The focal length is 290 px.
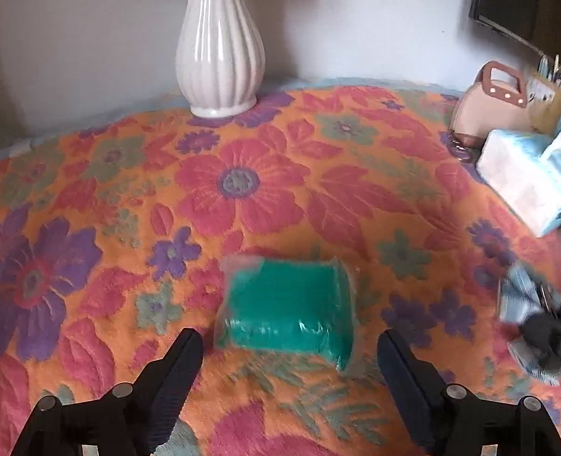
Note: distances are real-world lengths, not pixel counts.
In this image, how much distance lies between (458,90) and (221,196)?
530 mm

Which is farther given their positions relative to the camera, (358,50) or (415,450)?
(358,50)

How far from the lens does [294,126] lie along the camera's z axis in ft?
0.866

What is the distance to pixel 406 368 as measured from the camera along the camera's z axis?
8.0cm

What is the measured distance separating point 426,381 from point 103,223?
0.688ft

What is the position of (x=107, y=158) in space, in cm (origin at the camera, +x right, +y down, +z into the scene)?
(-16.6, -7.1, 23.7)

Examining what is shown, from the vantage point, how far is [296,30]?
0.339 meters

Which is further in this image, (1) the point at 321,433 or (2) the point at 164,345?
(2) the point at 164,345

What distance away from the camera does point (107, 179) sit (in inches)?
8.43

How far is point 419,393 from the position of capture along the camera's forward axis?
0.223 feet

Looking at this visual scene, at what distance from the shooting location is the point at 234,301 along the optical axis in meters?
0.115

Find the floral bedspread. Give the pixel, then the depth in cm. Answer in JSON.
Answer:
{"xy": [239, 188], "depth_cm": 20.0}

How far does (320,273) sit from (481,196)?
0.597 ft

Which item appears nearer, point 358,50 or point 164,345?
point 164,345

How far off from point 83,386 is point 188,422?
60 mm

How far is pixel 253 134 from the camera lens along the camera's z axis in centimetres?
25.4

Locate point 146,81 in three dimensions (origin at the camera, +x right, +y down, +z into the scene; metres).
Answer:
(-0.185, -0.208, 0.331)

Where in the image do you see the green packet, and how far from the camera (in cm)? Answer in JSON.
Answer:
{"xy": [288, 307], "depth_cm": 11.0}

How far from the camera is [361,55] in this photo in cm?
38.2
